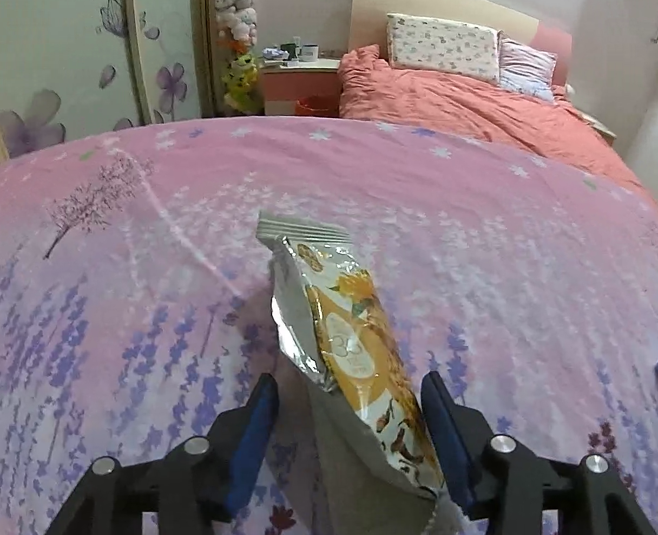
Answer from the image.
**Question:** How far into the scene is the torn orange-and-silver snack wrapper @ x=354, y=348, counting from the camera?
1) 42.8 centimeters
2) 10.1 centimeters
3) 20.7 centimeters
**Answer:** 2

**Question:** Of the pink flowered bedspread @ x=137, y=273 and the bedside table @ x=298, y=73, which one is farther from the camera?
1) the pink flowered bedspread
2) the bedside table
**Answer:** 2

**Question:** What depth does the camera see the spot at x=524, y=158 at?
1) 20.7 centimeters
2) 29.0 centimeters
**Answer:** 2

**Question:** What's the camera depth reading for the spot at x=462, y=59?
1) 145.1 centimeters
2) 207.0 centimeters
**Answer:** 1

